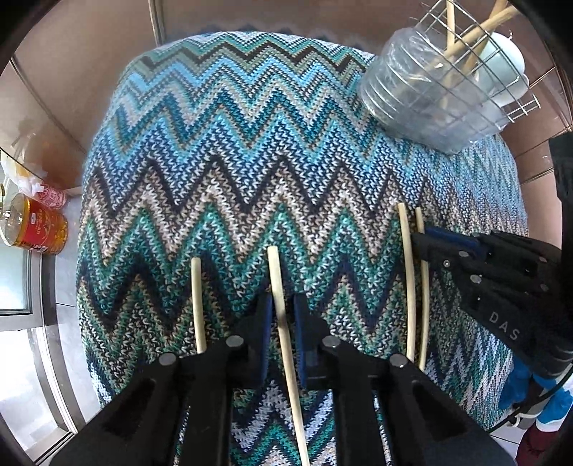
Which sits closer to the camera, the spot at (308, 180) or the spot at (253, 346), in this frame?
the spot at (253, 346)
Looking at this photo, what's the depth of the spot at (415, 326)?
approx. 13.5 cm
Compare the spot at (150, 346) with the spot at (265, 347): which one is closer to the camera?
the spot at (265, 347)
